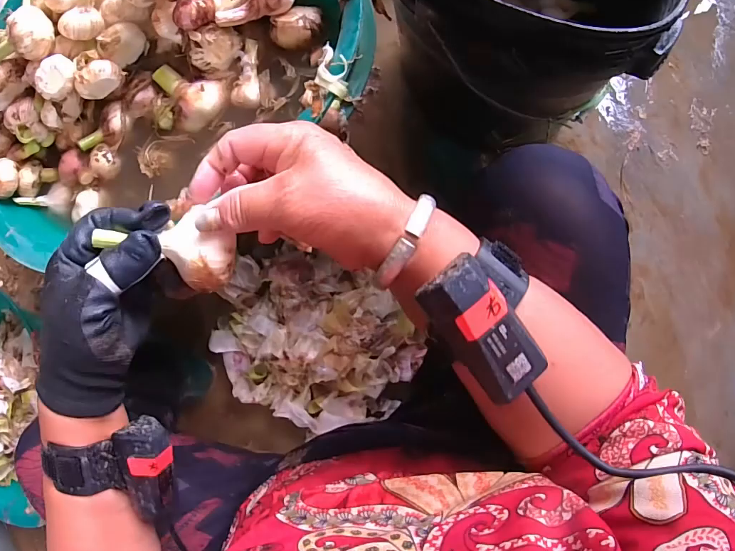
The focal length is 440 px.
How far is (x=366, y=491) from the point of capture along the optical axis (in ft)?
0.801

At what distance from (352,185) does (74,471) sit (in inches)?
9.59

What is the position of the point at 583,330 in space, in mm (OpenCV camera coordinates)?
(130, 32, 236)

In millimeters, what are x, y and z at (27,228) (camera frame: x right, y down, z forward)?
(-394, -56, 397)

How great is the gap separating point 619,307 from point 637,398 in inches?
3.10

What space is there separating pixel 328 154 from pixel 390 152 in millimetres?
502

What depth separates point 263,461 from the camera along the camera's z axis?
0.427 meters

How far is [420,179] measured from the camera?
67.8 cm

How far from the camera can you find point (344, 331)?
2.059 ft

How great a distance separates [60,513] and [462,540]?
0.827ft

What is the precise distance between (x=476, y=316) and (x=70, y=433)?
0.247 meters

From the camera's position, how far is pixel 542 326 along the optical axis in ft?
0.742

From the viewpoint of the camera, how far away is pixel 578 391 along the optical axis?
0.221m

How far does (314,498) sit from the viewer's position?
0.816 feet

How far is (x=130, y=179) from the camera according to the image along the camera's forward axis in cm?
43.7

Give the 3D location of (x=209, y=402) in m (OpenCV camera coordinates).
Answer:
(-0.280, 0.234, 0.730)

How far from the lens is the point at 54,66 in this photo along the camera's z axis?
344 mm
